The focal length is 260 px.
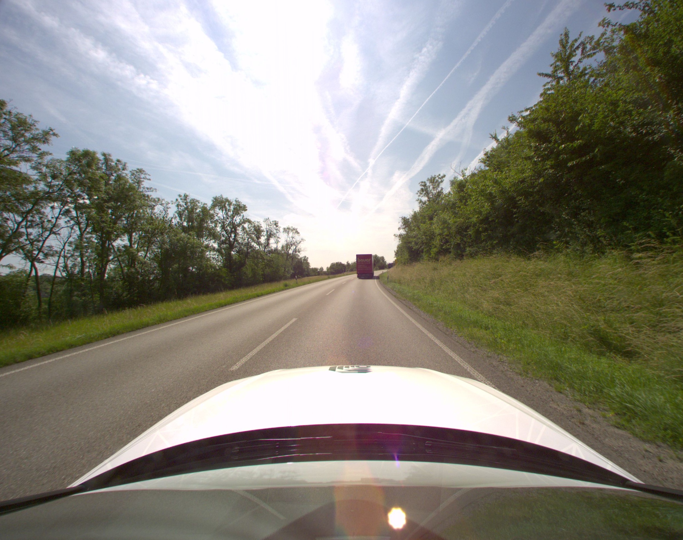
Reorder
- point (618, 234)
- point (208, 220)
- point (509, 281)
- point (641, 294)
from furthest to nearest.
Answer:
point (208, 220) → point (509, 281) → point (618, 234) → point (641, 294)

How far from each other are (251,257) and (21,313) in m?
43.6

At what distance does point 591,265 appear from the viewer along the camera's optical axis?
22.6 feet

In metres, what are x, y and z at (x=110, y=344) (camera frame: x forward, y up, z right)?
(5.80, -1.69, -5.37)

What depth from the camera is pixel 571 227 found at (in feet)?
27.4

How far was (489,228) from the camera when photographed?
45.4ft

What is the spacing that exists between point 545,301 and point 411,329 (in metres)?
3.56

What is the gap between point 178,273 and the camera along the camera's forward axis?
1482 inches

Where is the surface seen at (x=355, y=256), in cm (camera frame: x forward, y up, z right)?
(4048, 194, 148)

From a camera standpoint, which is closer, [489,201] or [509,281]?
[509,281]

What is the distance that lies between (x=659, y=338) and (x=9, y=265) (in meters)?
35.5

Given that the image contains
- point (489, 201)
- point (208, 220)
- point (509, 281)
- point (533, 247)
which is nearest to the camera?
point (509, 281)

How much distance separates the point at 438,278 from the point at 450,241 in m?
5.47

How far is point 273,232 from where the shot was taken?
78.4m

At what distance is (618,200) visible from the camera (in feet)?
23.5

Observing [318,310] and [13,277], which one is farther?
[13,277]

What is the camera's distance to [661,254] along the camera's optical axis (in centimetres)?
532

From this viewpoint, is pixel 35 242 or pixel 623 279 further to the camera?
pixel 35 242

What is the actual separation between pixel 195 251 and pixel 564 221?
37248mm

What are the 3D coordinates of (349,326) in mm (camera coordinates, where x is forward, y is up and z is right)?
(6926, -1558, 74)

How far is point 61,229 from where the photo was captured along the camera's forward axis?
20.1 metres

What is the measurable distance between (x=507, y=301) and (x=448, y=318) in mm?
2016

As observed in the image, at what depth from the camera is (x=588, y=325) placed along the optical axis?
4622 millimetres
